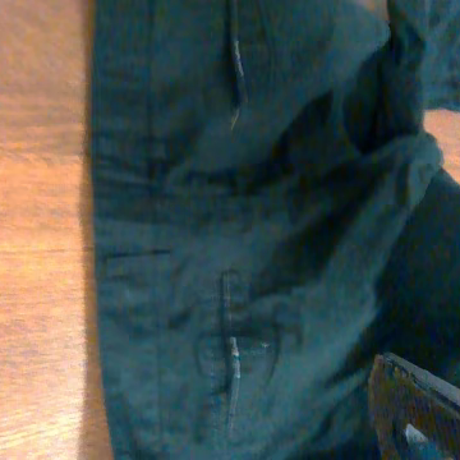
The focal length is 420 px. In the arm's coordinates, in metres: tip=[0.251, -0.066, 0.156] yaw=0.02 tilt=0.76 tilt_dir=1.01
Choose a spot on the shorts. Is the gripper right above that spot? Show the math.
Shorts: pixel (272, 256)
Where the gripper would land: (33, 326)
Error right in the image: about 0.183 m
Error up in the image: about 0.052 m
Image right, in the arm's axes = (cos(yaw), sin(yaw)) = (cos(0.02), sin(0.02)) = (1.000, 0.020)
Image up, in the arm's axes = (-sin(yaw), cos(yaw)) = (-0.020, 1.000)
Move = error right * image right + error up * image up = 0.183 * (1.000, 0.020) + 0.052 * (-0.020, 1.000) = (0.182, 0.056) m
Goal = tip + move = (0.251, -0.066) + (0.182, 0.056) = (0.433, -0.010) m
Length of the move = sqrt(0.182^2 + 0.056^2) = 0.190 m
Lined up (within 0.02 m)? 0.190 >= 0.02, so no
